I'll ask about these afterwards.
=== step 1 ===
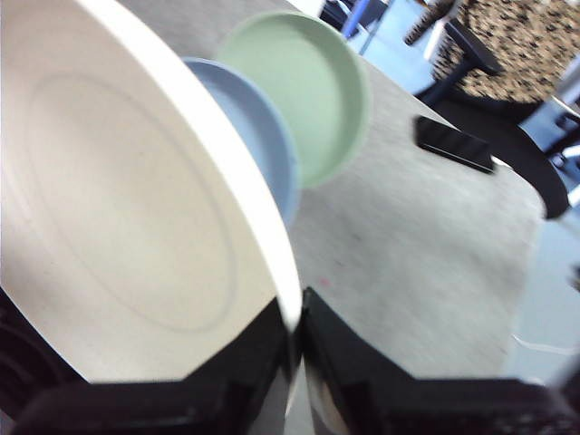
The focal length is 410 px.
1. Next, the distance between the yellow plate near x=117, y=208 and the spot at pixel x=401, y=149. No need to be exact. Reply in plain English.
The distance is about 24 inches.
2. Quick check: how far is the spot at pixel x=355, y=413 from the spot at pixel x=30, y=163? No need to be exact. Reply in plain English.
6 inches
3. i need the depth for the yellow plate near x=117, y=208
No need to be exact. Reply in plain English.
It's roughly 6 inches from the lens.
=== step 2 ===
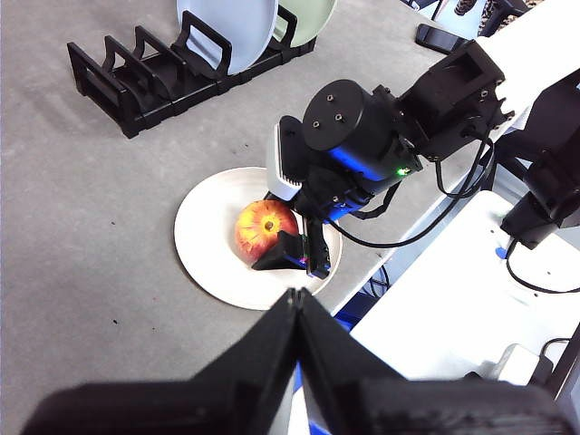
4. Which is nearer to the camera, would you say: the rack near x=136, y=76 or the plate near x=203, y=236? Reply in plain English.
It's the plate.
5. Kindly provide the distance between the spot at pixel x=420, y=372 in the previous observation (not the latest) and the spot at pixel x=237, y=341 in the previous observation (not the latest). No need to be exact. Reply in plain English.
Roughly 17 inches.
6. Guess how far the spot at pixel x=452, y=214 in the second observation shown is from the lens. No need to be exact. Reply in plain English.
I'd estimate 24 inches.
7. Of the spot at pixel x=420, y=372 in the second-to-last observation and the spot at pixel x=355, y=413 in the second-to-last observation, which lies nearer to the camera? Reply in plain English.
That's the spot at pixel x=355, y=413 in the second-to-last observation.
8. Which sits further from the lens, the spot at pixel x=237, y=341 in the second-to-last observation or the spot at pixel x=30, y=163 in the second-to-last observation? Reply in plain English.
I'd go with the spot at pixel x=30, y=163 in the second-to-last observation.
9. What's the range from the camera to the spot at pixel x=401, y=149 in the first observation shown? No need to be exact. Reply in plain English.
Its depth is about 27 inches.
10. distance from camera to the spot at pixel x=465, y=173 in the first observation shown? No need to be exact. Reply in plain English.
Close to 28 inches.
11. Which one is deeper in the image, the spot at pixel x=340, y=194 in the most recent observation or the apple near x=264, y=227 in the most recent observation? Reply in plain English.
The apple near x=264, y=227 in the most recent observation is further.
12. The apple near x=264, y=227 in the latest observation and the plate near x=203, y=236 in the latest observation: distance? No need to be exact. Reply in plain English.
About 3 inches apart.
